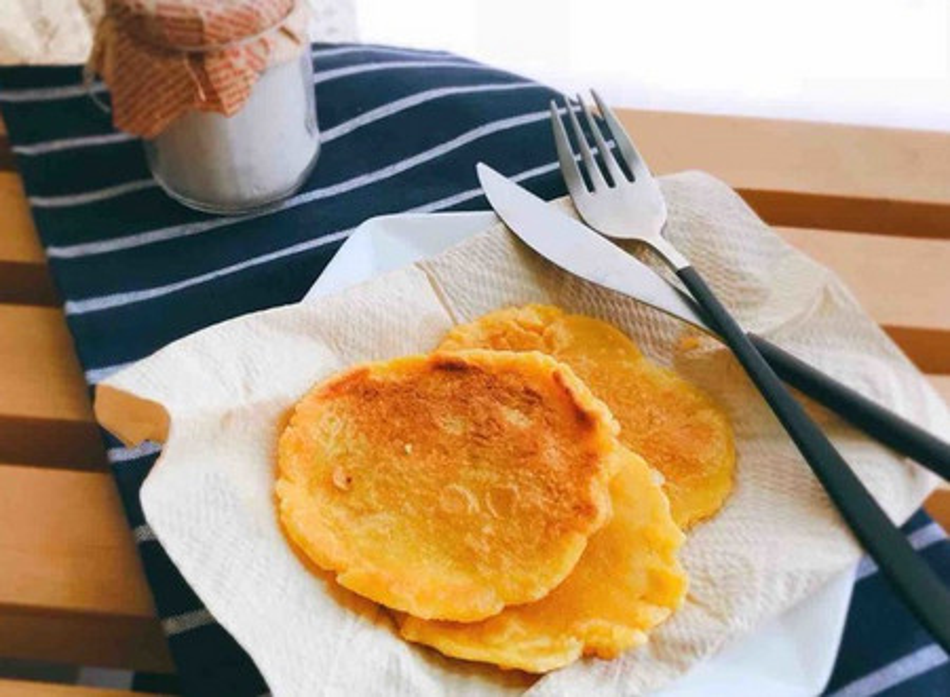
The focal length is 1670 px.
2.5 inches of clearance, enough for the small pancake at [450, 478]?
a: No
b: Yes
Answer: a
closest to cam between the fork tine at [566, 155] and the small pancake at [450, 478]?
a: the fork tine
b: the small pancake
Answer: b
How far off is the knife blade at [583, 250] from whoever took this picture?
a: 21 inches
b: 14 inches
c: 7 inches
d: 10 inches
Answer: a
